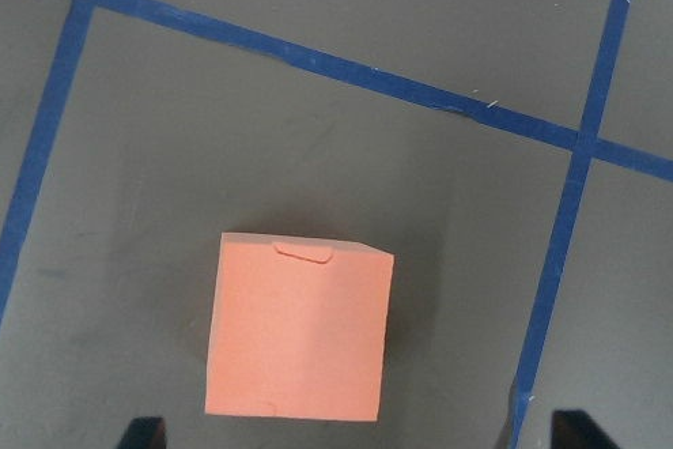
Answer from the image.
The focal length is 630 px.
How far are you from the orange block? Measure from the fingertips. Something like 6.8 cm.
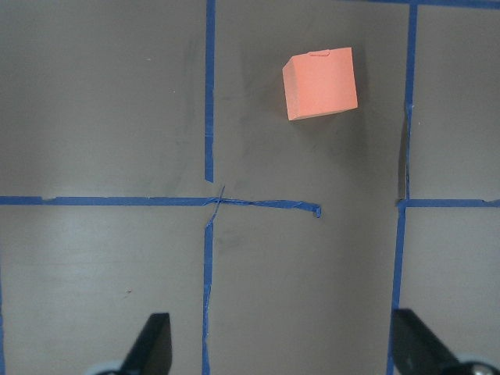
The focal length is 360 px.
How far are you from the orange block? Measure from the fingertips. Something like 26.9 cm.
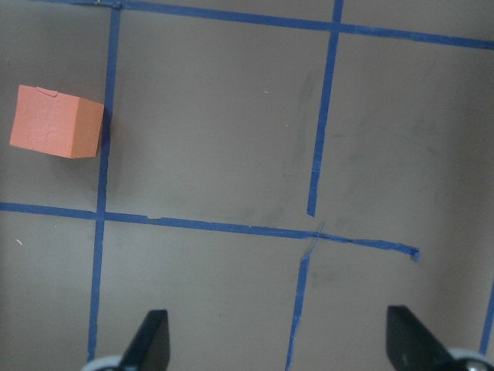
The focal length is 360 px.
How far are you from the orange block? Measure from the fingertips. Something like 29.7 cm.
